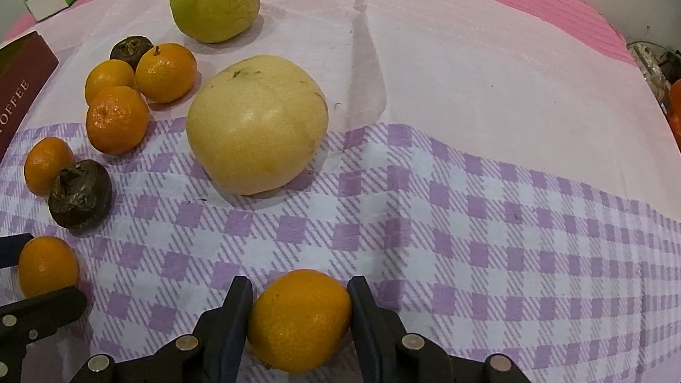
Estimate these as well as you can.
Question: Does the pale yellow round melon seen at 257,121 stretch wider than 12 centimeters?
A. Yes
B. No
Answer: B.

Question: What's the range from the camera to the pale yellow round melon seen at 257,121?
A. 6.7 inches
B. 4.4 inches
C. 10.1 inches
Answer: B.

